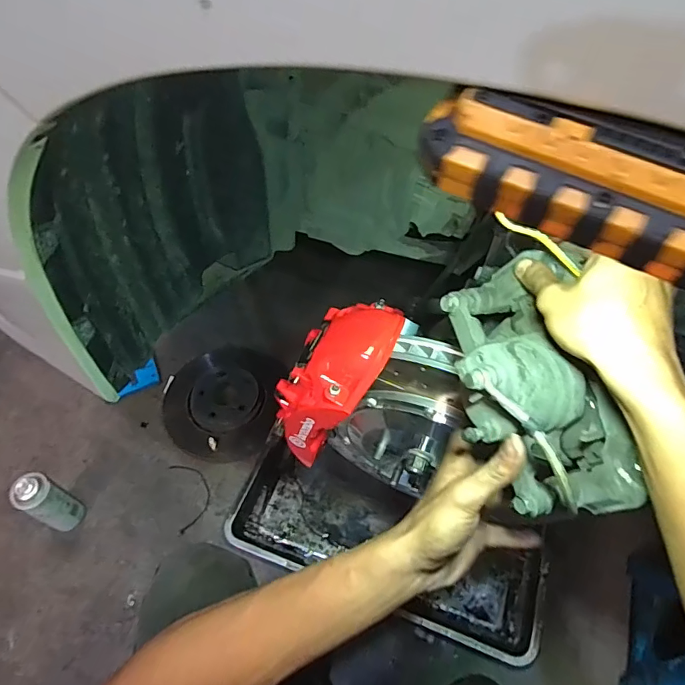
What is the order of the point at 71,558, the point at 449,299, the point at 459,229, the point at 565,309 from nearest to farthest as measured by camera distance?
the point at 565,309
the point at 449,299
the point at 459,229
the point at 71,558

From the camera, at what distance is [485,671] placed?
82.4cm

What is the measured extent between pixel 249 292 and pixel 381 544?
1.00 metres

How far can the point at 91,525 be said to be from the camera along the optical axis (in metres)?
0.96

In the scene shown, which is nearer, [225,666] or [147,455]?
[225,666]

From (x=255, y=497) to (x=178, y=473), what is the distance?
18.0 centimetres

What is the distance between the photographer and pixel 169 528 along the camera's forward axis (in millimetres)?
945

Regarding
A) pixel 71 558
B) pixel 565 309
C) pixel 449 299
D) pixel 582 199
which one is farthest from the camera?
pixel 71 558

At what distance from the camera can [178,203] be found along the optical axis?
2.092ft

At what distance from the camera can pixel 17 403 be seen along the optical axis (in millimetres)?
1122

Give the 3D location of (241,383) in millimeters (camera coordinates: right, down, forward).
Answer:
(-263, 107, 1223)

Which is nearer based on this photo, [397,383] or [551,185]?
[551,185]

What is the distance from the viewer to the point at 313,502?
1002mm

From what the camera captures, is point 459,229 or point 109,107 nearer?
point 109,107

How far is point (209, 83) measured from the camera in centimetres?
54.0

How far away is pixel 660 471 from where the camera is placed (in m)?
0.29

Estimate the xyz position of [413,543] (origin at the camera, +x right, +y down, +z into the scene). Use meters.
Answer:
(0.051, 0.145, 0.343)

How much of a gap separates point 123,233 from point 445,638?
2.789 ft

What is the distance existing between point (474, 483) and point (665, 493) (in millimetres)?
111

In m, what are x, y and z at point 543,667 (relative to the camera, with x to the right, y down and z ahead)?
(0.353, 0.571, 0.841)

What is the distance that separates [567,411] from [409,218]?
48.7cm

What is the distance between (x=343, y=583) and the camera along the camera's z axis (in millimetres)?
355

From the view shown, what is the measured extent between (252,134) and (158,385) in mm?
749
